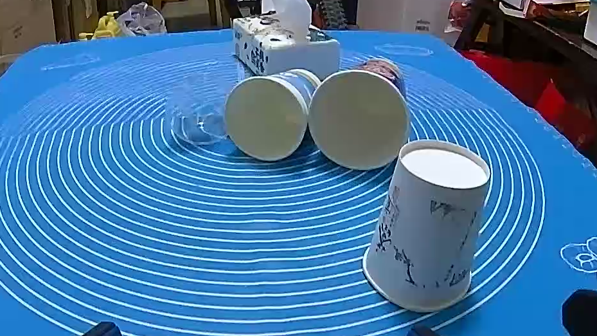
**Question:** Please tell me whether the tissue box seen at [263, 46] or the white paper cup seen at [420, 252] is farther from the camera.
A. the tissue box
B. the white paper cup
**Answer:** A

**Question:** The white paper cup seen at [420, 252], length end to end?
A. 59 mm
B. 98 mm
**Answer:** B

